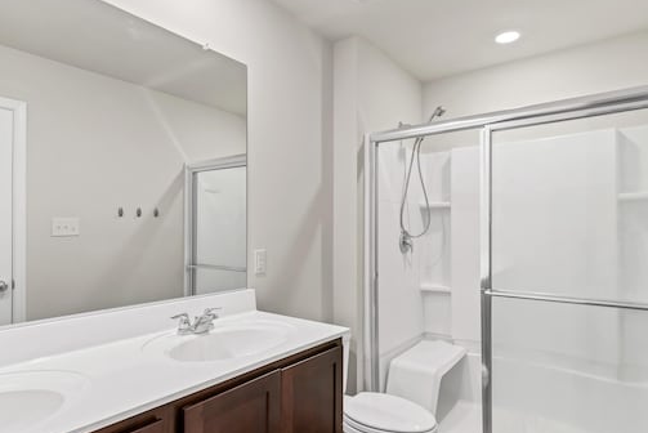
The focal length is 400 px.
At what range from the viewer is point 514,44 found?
104 inches

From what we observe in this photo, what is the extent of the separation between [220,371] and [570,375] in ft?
6.29

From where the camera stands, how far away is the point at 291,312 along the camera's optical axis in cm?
213

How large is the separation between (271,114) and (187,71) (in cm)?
48

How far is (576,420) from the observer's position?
6.84 feet

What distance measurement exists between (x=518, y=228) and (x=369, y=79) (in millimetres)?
1246

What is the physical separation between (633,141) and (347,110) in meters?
1.41

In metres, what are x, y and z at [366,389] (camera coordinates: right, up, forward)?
(0.25, -1.05, 2.44)

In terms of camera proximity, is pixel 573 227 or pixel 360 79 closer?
pixel 573 227

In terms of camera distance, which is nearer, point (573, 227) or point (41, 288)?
point (41, 288)

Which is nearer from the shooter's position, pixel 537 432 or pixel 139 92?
pixel 139 92

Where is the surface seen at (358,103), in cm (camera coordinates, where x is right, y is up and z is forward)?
(21, 68, 244)

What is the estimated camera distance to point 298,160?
2205 millimetres

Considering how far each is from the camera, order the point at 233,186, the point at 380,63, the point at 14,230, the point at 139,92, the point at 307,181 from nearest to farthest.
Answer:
1. the point at 14,230
2. the point at 139,92
3. the point at 233,186
4. the point at 307,181
5. the point at 380,63

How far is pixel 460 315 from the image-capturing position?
2807mm

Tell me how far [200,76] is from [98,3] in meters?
0.46

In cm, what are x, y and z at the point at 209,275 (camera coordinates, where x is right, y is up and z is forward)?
(-51, -26, 175)

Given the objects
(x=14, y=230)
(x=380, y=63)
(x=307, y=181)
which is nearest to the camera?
(x=14, y=230)

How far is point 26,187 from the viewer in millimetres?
1202

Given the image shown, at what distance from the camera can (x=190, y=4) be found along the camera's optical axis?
167 centimetres

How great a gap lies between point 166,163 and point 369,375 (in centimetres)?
171

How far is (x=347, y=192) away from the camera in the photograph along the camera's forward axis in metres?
2.44

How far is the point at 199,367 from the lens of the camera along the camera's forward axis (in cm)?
111
